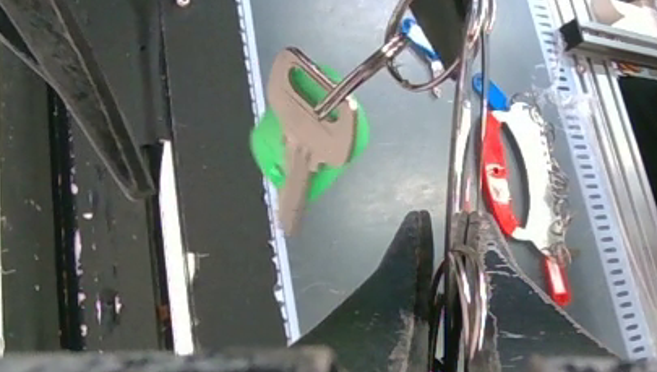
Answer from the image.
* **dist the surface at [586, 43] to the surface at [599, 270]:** 255mm
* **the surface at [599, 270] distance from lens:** 642mm
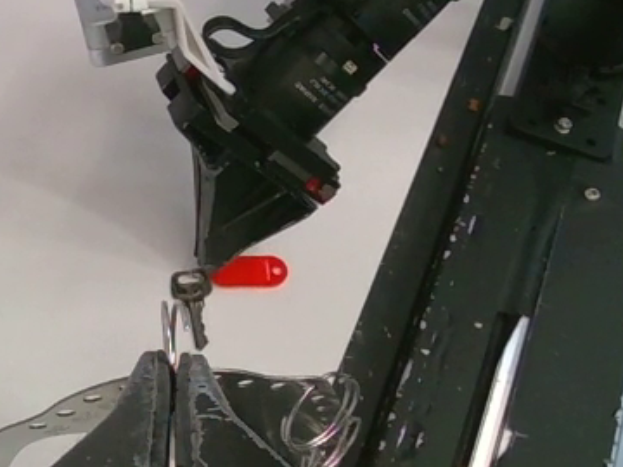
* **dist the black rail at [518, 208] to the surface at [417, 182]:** 66mm
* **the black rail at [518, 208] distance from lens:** 518mm
